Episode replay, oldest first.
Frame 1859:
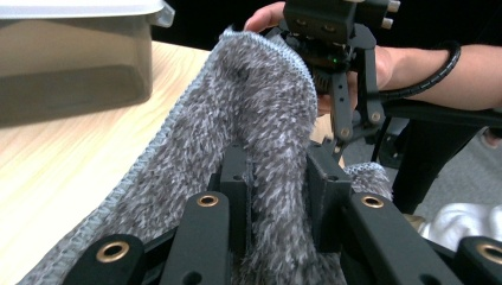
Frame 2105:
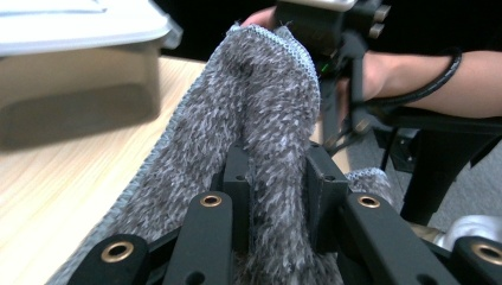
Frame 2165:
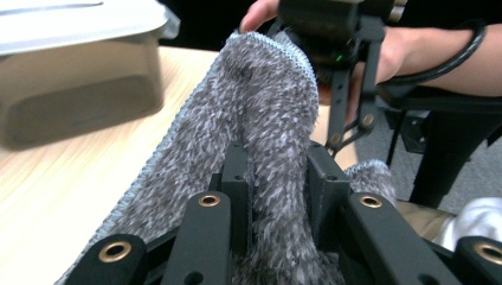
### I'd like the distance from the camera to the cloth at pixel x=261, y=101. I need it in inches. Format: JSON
{"answer_in": 3.8}

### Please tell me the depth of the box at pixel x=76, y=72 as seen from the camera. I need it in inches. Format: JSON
{"answer_in": 10.8}

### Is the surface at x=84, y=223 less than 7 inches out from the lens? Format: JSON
{"answer": false}

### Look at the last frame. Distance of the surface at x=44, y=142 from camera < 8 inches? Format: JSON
{"answer": false}

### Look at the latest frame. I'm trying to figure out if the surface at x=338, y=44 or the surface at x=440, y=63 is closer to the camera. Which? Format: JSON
{"answer": "surface at x=338, y=44"}

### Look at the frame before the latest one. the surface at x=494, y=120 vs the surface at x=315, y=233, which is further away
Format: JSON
{"answer": "surface at x=494, y=120"}

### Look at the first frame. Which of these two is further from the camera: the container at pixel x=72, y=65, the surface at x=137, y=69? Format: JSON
{"answer": "surface at x=137, y=69"}

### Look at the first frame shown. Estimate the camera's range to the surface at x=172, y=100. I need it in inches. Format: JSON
{"answer_in": 14.4}

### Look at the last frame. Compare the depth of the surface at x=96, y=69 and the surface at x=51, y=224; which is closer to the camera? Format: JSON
{"answer": "surface at x=51, y=224"}

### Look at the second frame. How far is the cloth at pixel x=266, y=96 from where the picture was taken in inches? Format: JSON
{"answer_in": 3.7}

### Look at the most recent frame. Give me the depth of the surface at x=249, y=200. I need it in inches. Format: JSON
{"answer_in": 3.1}

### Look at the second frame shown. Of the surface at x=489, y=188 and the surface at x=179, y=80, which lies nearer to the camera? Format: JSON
{"answer": "surface at x=179, y=80"}

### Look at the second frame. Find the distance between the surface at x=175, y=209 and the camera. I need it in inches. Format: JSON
{"answer_in": 3.6}

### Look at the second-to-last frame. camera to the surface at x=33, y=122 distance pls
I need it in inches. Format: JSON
{"answer_in": 11.2}

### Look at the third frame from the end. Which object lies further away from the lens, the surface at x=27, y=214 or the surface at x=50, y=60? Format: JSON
{"answer": "surface at x=50, y=60"}

